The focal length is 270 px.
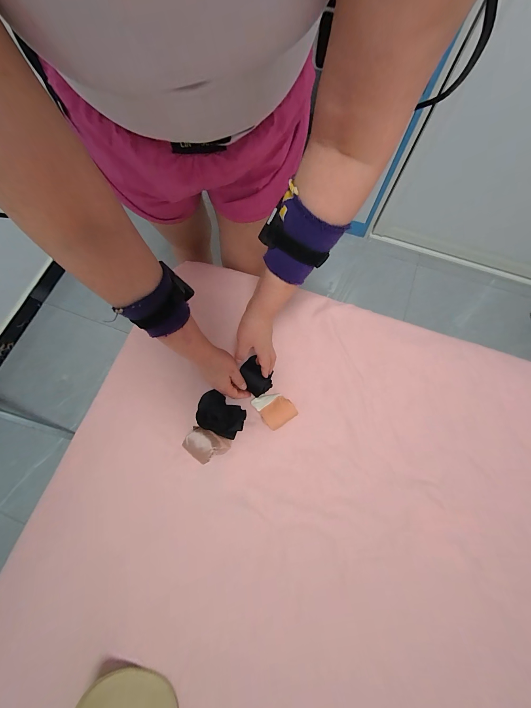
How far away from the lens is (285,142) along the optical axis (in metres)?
0.478

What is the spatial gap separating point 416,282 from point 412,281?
1.7 cm

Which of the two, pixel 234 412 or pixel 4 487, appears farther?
pixel 4 487

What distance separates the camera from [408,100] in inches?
8.84

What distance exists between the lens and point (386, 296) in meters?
1.295

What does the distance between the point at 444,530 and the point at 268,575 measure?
330 mm

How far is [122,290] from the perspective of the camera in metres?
0.319

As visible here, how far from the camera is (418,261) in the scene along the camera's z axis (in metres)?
1.281

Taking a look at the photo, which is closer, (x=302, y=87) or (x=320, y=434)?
(x=302, y=87)

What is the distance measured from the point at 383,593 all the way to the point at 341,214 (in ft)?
1.995

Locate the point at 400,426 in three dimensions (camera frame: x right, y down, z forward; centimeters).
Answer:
(27.3, 14.7, 54.6)

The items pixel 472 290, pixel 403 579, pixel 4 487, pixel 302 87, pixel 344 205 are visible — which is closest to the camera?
pixel 344 205

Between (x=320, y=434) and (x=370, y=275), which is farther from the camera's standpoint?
(x=370, y=275)

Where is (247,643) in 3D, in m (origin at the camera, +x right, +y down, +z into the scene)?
(-0.033, 0.521, 0.486)

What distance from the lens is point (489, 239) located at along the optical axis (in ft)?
3.559

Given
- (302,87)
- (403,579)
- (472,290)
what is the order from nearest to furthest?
1. (302,87)
2. (403,579)
3. (472,290)

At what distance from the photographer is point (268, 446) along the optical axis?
529mm

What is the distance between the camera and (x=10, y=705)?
0.413 m

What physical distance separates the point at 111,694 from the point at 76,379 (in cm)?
103.5

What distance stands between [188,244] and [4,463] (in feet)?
3.570

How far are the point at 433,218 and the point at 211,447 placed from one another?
1.338 metres

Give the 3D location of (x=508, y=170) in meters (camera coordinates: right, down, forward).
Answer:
(0.854, -0.646, 0.949)

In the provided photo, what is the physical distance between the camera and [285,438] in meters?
0.537
